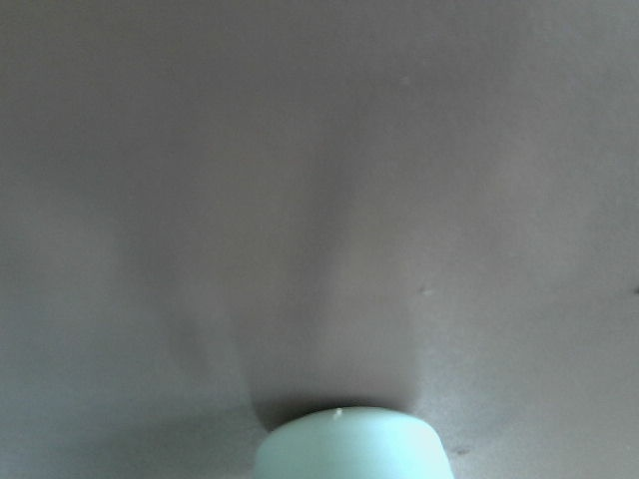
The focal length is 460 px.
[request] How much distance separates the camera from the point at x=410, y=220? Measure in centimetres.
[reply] 9.3
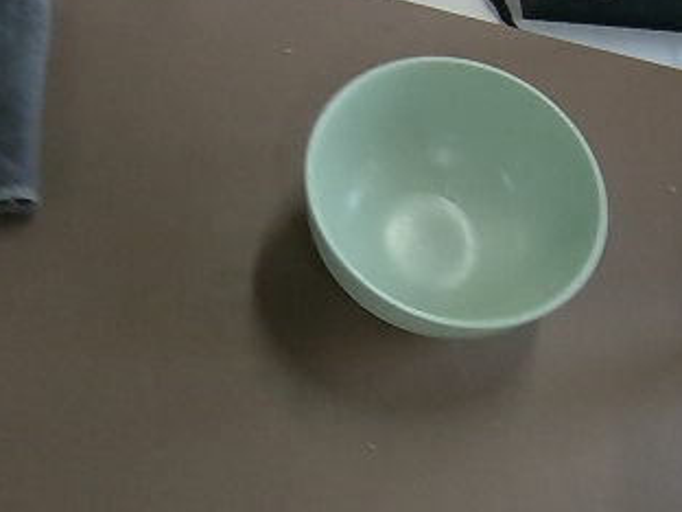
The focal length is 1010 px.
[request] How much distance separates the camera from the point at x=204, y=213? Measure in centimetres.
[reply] 47.7
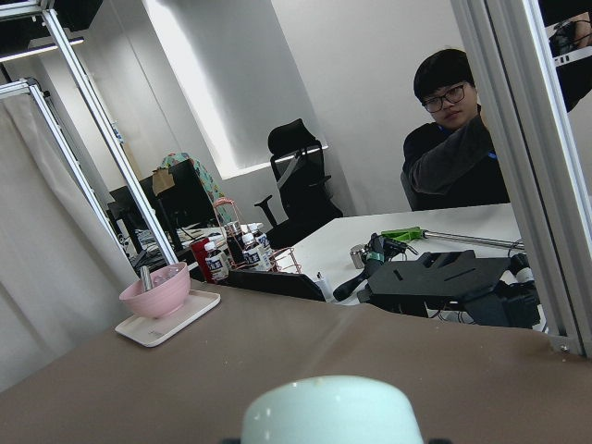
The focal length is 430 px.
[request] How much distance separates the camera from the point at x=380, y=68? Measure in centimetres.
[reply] 268.4
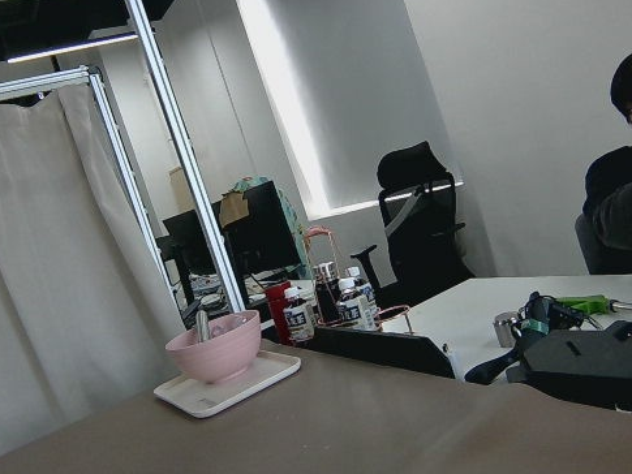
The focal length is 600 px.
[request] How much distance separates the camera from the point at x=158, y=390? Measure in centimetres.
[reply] 125.0
